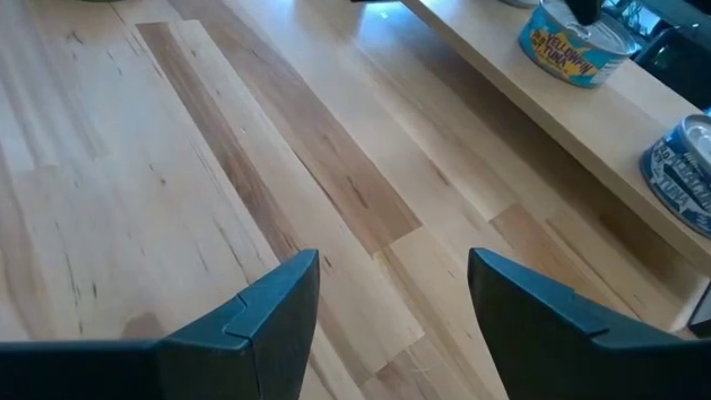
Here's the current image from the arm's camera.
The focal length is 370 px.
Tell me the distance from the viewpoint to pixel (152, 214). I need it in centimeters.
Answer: 18.0 centimeters
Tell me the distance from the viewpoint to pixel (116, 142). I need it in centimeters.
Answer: 19.8 centimeters
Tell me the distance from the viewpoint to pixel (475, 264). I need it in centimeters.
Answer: 9.9 centimeters
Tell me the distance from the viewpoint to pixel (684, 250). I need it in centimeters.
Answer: 21.9 centimeters
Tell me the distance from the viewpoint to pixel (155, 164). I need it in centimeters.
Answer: 19.7 centimeters
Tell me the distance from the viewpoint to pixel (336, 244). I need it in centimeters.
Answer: 19.8 centimeters
